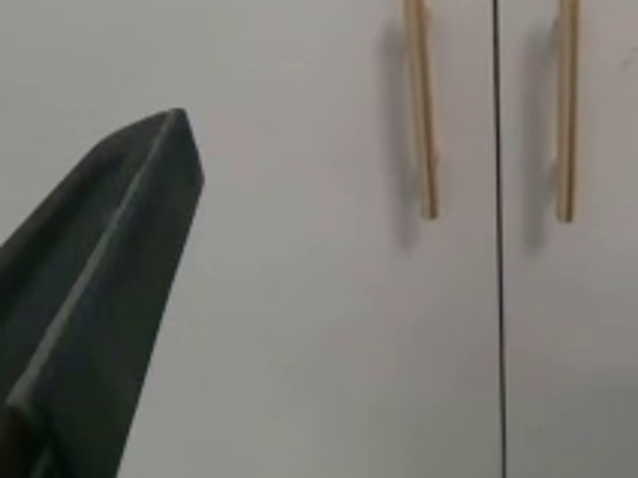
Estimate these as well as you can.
Give me the depth of pixel (278, 257). Tell me briefly.
Maybe 0.665 m.

What's the camera depth reading for pixel (576, 202)? Tell me briefly.
Estimated at 0.596 m.

What distance separates pixel (272, 40) from the camera? Tell me briefly.
0.558 m.

From where this photo was taken, how far away is pixel (383, 22)? Tell me briefly.
Estimated at 0.539 m.

Pixel (407, 214) is how far from the camera? Tell me briefly.
Roughly 0.626 m.

Guess how far pixel (434, 79) is from the lens. Tell me briefly.
Roughly 0.557 m from the viewpoint.

Report the depth value at pixel (275, 202). Tell me briefly.
Looks like 0.635 m.

